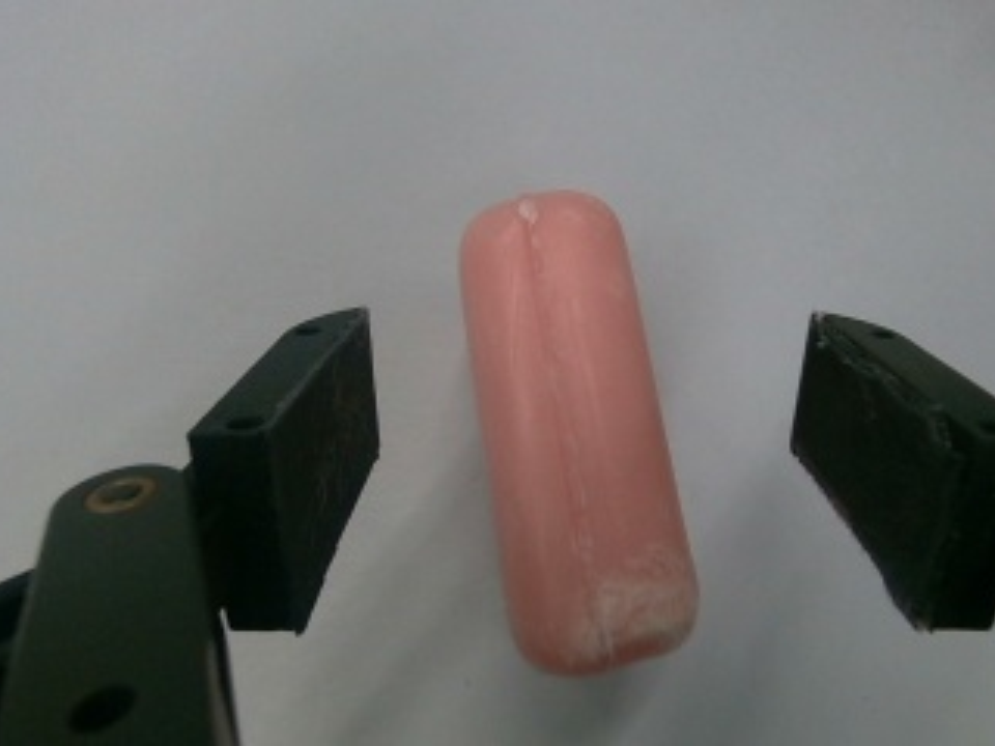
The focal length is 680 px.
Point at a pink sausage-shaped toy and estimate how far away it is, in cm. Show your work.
Position in the image: (586, 508)
Edges: (529, 196), (615, 667)
Apparent size = sqrt((615 - 529)^2 + (667 - 196)^2) = 479 px
Actual size: about 7.8 cm
Depth = focal length * actual size / apparent size = 680 * 7.8 / 479 = 11.1 cm
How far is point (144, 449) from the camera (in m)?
0.152
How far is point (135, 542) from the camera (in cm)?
6.6
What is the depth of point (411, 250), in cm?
16.7
